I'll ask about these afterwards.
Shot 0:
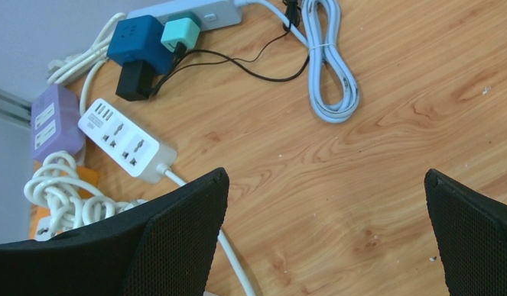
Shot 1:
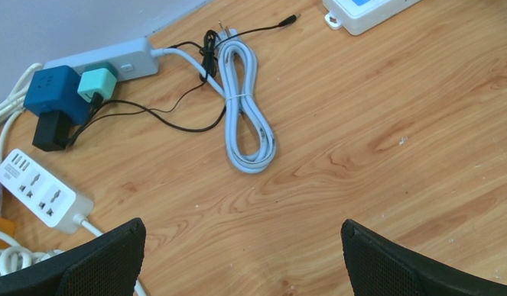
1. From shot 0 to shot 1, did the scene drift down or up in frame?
down
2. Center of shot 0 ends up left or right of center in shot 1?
left
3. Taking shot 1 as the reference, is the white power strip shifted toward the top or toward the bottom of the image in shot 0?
toward the top
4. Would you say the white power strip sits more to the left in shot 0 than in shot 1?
no
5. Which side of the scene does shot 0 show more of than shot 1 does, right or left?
left
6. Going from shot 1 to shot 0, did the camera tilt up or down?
down
